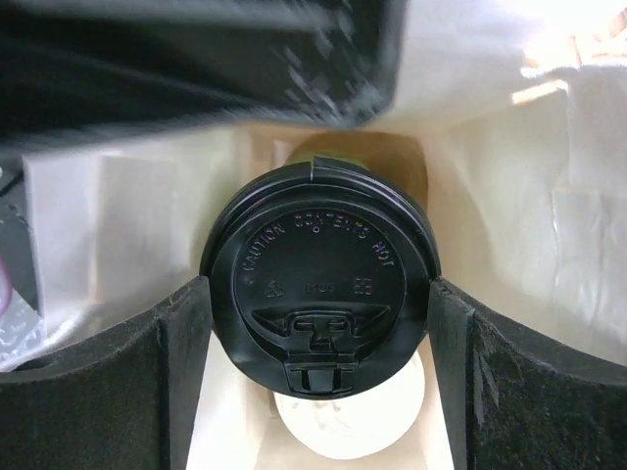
Operator: Am I right that pixel [351, 335] is closer to the camera than pixel [30, 259], or not? True or false?
Robot: true
Operator: Determine whether pixel [371, 98] or pixel [462, 449] is closer to the camera. Answer in a sentence.
Robot: When pixel [371, 98] and pixel [462, 449] are compared by distance to the camera, the closer is pixel [371, 98].
Operator: Looking at this photo, what's the depth of pixel [469, 299]? Answer in a sentence.
Robot: Pixel [469, 299] has a depth from the camera of 0.117 meters.
